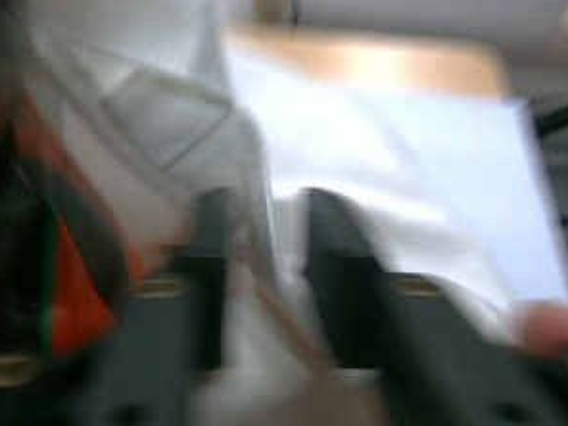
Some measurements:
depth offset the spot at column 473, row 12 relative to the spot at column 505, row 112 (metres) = 1.58
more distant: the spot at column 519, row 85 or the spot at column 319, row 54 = spot at column 519, row 85
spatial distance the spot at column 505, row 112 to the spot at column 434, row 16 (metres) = 1.81
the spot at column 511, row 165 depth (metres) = 0.24
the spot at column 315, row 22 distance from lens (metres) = 1.79
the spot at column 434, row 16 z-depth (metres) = 1.82
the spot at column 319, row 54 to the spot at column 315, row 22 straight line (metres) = 1.60
